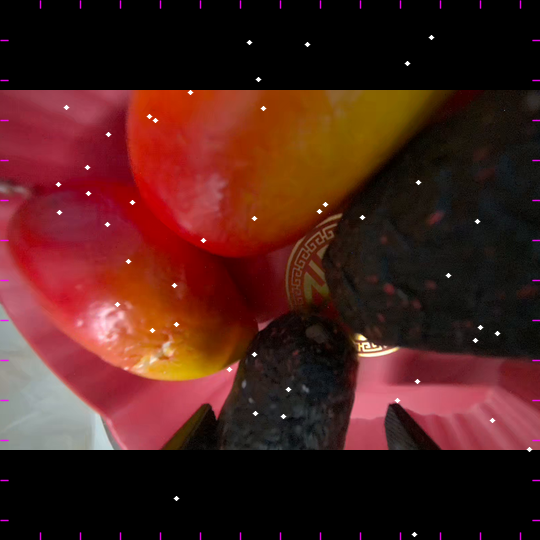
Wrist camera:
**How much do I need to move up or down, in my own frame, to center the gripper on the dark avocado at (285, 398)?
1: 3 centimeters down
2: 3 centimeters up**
2: 3 centimeters up

